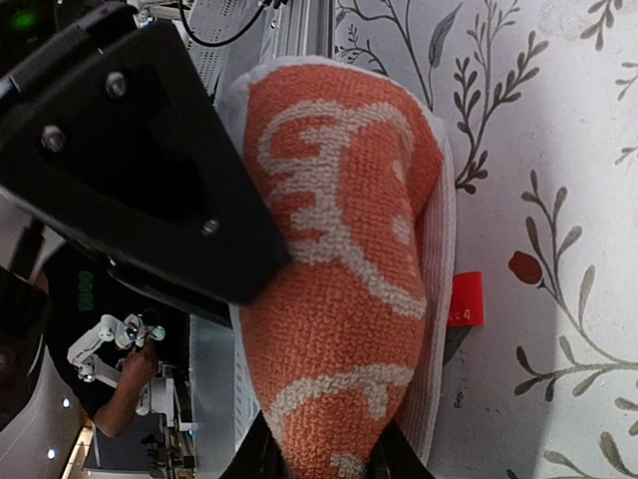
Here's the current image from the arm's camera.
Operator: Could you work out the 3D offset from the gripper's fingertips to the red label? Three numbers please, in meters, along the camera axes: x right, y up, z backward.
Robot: [0.041, 0.031, 0.002]
